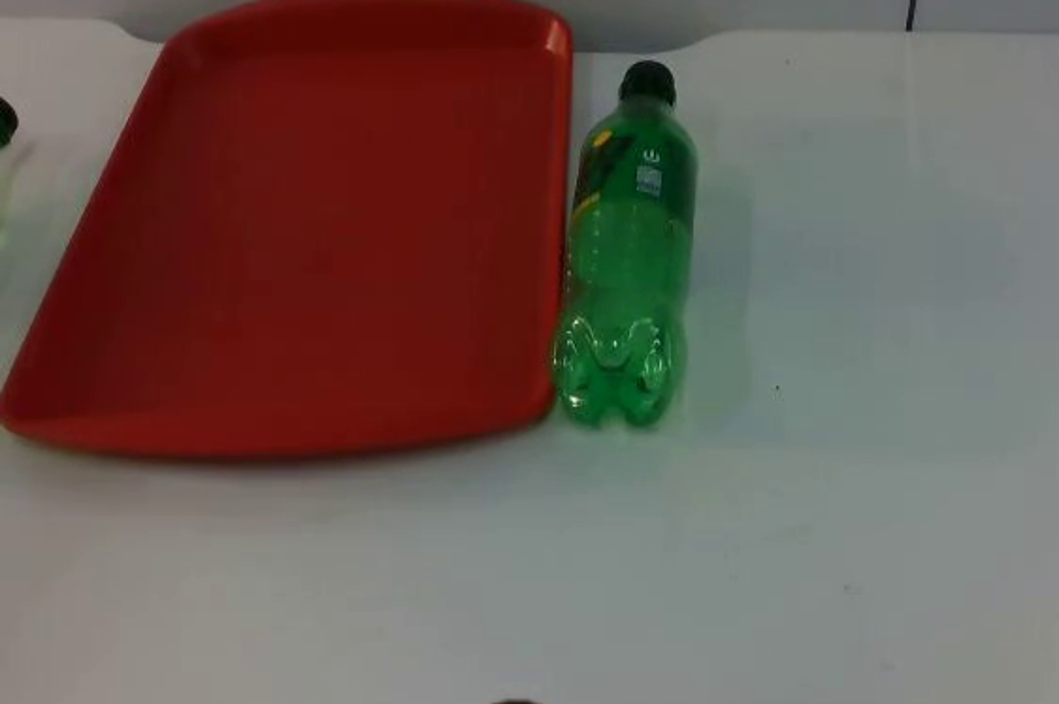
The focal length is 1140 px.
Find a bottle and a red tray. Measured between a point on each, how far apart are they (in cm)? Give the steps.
Bottle: pixel (617, 347), depth ≈ 48.1 cm
Red tray: pixel (311, 266), depth ≈ 59.8 cm
Offset in the image plane ≈ 16.6 cm
Depth offset = 59.8 - 48.1 = 11.7 cm
Straight-line distance = sqrt(offset in the image plane^2 + depth offset^2) = sqrt(16.6^2 + 11.7^2) = 20.3 cm
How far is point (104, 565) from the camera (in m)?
0.48
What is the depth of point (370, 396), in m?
0.54
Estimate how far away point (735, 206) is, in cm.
61.4
